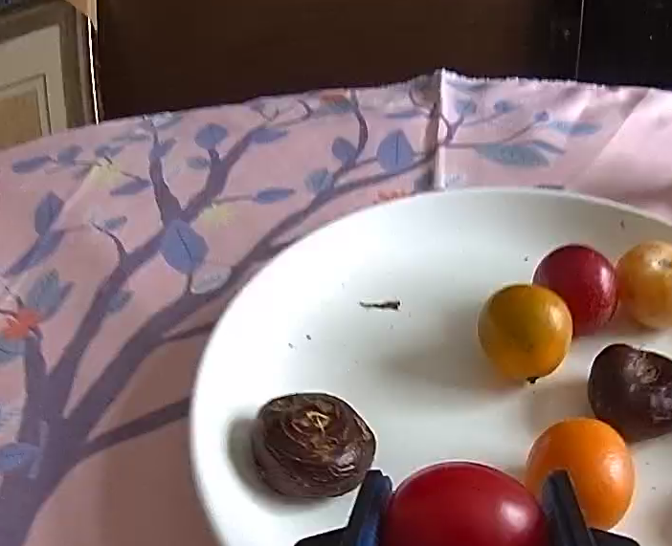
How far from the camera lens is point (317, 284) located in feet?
0.873

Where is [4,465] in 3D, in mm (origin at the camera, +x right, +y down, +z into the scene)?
(-151, 77, 221)

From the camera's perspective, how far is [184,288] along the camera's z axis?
301mm

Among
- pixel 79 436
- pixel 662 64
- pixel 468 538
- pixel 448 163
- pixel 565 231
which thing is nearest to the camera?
pixel 468 538

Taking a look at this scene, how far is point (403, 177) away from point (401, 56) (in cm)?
72.2

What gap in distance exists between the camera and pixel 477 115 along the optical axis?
44.0 centimetres

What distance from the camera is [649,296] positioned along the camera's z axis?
0.228 meters

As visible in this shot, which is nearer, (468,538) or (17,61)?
(468,538)

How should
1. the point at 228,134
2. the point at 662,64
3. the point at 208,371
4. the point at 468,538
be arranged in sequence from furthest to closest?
1. the point at 662,64
2. the point at 228,134
3. the point at 208,371
4. the point at 468,538

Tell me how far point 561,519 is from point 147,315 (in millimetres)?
238

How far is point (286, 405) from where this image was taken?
0.195m

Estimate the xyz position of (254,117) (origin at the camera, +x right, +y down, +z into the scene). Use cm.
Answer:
(-6.8, -12.4, 45.7)

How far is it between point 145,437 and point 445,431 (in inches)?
4.78

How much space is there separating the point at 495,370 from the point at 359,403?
58mm

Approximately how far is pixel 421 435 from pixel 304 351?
63mm

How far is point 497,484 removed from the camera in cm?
10.5

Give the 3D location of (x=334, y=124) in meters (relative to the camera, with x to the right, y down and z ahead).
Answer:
(-0.004, -0.109, 0.427)

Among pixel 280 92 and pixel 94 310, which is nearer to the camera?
pixel 94 310

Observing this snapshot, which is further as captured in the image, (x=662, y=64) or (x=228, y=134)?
(x=662, y=64)

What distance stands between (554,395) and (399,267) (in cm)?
9.9

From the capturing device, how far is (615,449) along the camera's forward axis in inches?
6.24

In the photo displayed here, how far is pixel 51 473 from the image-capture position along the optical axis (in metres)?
0.217

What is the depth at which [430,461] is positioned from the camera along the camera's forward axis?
0.203 meters
